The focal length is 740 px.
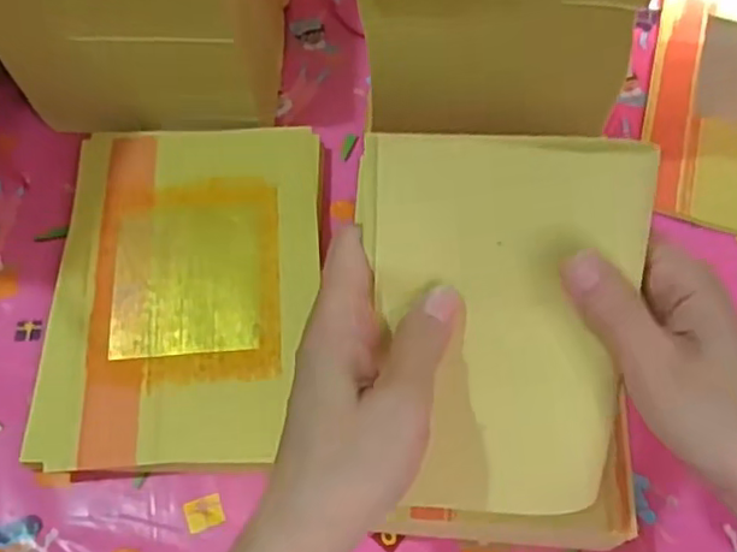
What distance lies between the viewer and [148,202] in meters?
0.502

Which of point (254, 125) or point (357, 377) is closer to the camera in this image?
point (357, 377)

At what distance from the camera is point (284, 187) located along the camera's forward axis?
20.01 inches

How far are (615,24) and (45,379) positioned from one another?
39.0 centimetres

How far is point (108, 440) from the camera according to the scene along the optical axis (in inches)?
16.88

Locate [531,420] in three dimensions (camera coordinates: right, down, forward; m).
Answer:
(0.066, 0.058, 0.299)

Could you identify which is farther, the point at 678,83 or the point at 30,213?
the point at 678,83

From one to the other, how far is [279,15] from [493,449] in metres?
0.404

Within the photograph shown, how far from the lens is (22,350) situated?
469 millimetres

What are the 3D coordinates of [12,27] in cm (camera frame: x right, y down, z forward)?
(-22.0, -15.4, 46.5)

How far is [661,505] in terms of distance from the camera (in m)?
0.422

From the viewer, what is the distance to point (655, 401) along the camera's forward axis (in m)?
0.278

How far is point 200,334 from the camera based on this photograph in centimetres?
45.7

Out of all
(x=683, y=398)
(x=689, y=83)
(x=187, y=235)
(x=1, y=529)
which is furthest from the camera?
(x=689, y=83)

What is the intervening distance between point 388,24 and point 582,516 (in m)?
0.297

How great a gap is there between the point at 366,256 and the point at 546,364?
8.3cm

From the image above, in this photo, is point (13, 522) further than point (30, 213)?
No

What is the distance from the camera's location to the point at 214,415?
438mm

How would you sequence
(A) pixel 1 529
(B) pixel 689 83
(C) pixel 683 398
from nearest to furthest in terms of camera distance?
(C) pixel 683 398 < (A) pixel 1 529 < (B) pixel 689 83

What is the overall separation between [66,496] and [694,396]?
340mm

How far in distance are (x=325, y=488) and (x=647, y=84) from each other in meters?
0.454

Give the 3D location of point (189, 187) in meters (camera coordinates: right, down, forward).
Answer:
(-0.121, -0.060, 0.507)

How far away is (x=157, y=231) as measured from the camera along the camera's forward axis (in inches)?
19.37
